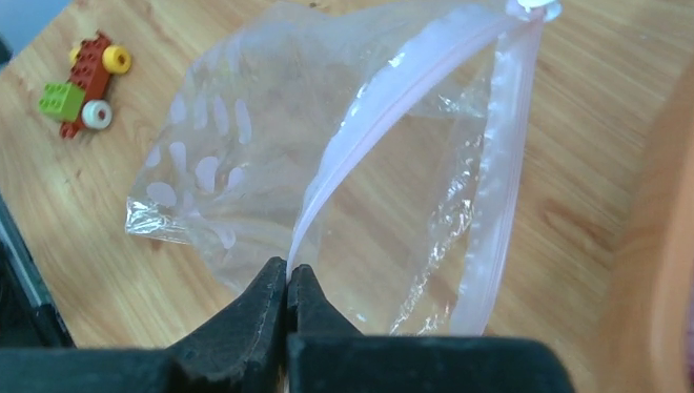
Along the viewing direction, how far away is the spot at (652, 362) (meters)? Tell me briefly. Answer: The camera sees the spot at (652, 362) at a depth of 0.141 metres.
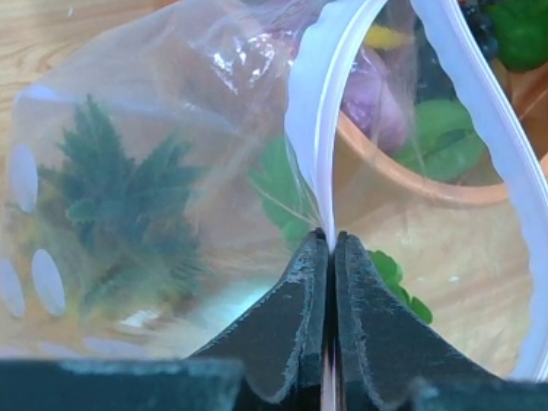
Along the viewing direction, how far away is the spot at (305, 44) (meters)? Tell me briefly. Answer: The camera sees the spot at (305, 44) at a depth of 0.147 metres.
